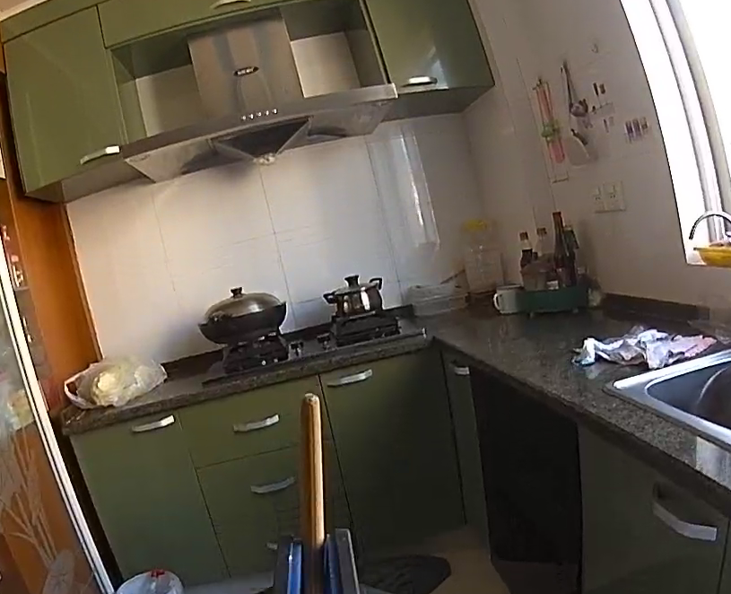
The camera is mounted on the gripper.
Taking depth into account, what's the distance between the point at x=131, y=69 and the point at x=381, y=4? 100.1 centimeters.
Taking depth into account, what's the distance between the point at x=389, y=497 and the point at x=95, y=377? 109.6 centimeters.
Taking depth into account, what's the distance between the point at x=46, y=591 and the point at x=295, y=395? 98.3 centimeters.
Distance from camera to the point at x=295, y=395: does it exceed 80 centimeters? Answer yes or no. Yes.
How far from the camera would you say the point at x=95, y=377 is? 170.4 centimeters.
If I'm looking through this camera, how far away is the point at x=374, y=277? 213.9 centimeters.
